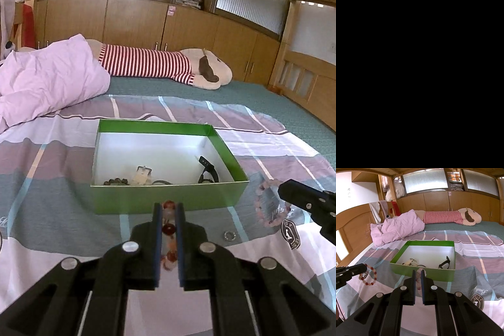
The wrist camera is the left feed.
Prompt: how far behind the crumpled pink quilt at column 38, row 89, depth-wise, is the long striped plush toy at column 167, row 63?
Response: The range offset of the long striped plush toy at column 167, row 63 beyond the crumpled pink quilt at column 38, row 89 is 0.50 m.

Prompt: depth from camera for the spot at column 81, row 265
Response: The spot at column 81, row 265 sits 0.07 m from the camera.

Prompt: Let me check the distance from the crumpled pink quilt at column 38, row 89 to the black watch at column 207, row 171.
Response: Straight-line distance, the crumpled pink quilt at column 38, row 89 to the black watch at column 207, row 171: 0.54 m.

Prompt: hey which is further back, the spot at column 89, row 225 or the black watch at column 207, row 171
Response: Between the black watch at column 207, row 171 and the spot at column 89, row 225, the one that lies farther from the camera is the black watch at column 207, row 171.

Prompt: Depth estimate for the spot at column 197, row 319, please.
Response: The z-distance from the camera to the spot at column 197, row 319 is 0.21 m.

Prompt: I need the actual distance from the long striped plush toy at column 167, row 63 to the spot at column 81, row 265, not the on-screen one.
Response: distance from the long striped plush toy at column 167, row 63 to the spot at column 81, row 265 is roughly 1.09 m

